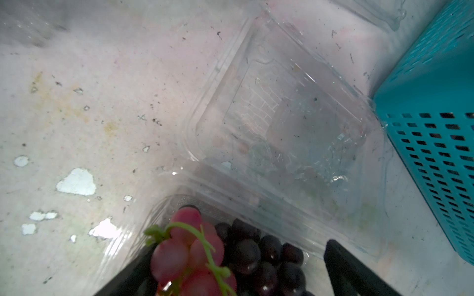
Q: How far off are the gripper fingertips from the teal basket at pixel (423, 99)?
A: Approximately 18.0 cm
